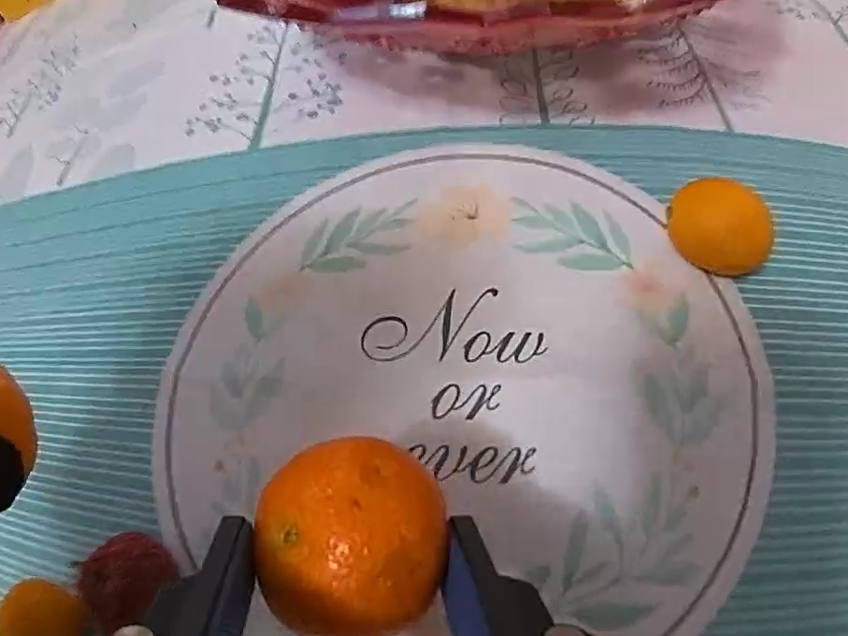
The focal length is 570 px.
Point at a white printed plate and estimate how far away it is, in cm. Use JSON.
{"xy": [492, 310], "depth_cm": 17.7}
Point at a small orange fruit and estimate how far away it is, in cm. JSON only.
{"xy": [352, 521], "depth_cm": 10.4}
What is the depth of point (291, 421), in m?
0.181
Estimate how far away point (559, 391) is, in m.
0.160
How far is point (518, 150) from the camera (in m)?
0.200
